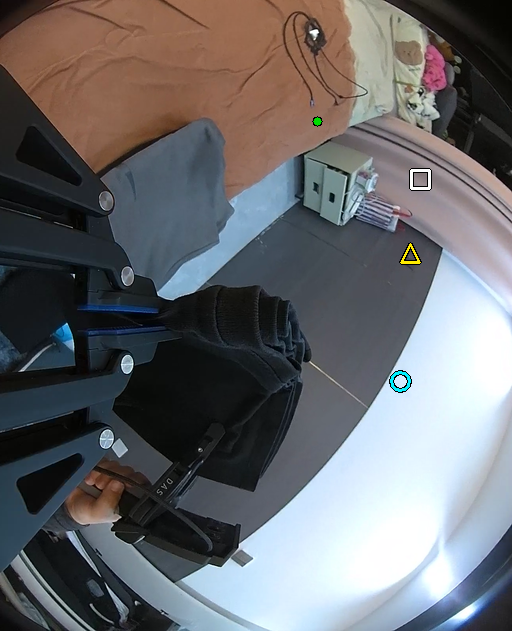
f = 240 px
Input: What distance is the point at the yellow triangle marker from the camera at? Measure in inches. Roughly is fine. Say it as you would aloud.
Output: Fifty-three inches
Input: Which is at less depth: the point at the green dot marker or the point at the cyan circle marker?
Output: The point at the green dot marker
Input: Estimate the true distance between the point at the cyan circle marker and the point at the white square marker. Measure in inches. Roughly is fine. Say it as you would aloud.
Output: Forty-nine inches
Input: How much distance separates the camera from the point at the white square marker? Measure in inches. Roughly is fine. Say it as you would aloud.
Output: Forty inches
